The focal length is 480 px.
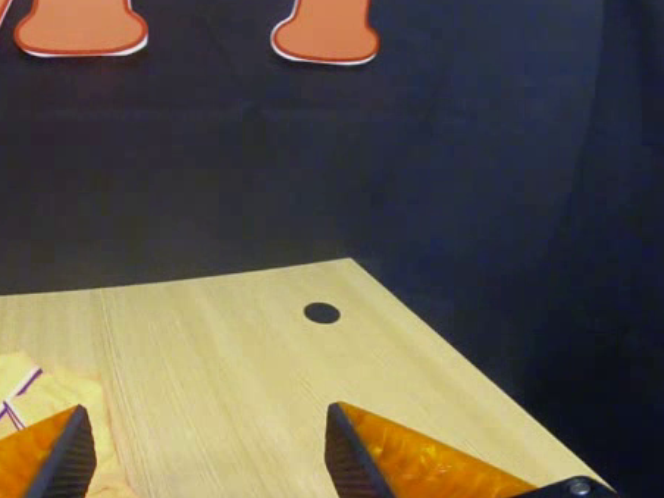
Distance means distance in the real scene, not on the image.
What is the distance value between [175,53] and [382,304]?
48.2cm

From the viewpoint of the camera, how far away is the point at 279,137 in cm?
59.0

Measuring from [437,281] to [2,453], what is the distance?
83.2cm

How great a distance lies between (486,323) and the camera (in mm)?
835

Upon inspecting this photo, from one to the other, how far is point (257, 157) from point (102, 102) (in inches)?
8.49

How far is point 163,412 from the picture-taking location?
0.43 m

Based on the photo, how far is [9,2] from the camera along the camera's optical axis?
0.34 metres

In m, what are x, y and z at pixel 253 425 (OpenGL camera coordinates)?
(-0.068, -0.201, -0.439)

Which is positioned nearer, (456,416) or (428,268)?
(456,416)

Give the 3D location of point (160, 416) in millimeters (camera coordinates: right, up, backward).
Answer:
(-159, -194, -422)

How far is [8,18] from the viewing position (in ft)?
1.14

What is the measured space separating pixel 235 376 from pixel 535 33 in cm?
69.9

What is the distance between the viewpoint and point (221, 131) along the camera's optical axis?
548mm

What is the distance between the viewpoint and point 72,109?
1.459 feet

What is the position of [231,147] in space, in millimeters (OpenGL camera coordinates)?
(-123, 144, -569)

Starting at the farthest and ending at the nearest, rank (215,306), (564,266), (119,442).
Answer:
(564,266) > (215,306) > (119,442)

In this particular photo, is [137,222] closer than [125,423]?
No

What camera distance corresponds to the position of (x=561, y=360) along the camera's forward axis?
2.464 feet

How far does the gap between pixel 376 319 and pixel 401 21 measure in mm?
460

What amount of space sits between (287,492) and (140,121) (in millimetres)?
472

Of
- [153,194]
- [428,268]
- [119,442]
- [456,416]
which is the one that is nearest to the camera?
[119,442]

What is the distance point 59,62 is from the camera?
15.94 inches

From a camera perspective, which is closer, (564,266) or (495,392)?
(495,392)
